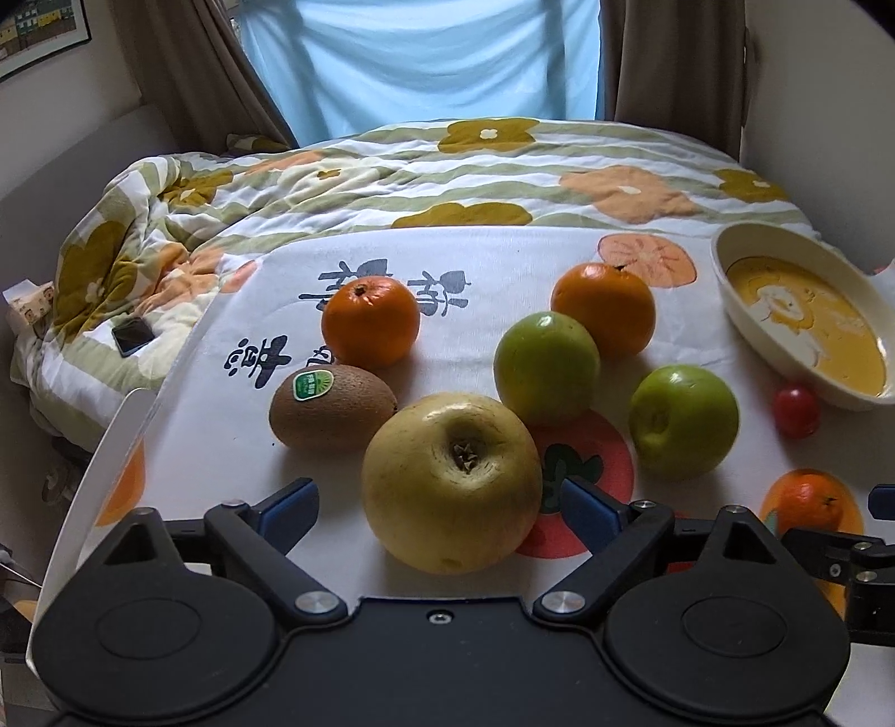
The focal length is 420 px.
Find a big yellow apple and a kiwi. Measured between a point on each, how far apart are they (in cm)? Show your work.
Big yellow apple: at (452, 470), depth ≈ 13.7 cm
Kiwi: at (334, 410), depth ≈ 19.1 cm
Offset across the image ≈ 5.6 cm
Depth offset = 19.1 − 13.7 = 5.4 cm
Distance = √(offset across the image² + depth offset²) = √(5.6² + 5.4²) = 7.8 cm
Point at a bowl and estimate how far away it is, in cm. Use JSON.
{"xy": [741, 241], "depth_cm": 26.4}
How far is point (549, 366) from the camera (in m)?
0.18
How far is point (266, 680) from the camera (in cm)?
4.3
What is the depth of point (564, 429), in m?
0.21
